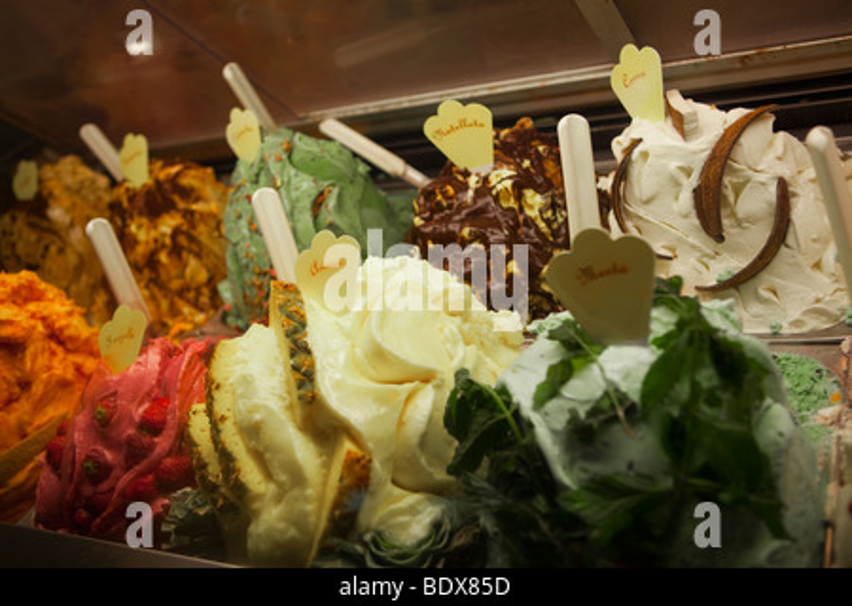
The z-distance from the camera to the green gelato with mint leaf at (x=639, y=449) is 54.7 cm.
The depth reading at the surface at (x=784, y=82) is 83.4 cm.
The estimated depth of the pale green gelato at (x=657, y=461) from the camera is 54.3 cm.
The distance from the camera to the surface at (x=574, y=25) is 88.7 cm.
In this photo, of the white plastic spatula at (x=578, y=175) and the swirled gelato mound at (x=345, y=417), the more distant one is the white plastic spatula.
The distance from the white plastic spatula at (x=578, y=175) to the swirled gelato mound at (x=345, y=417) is 22.7 cm.
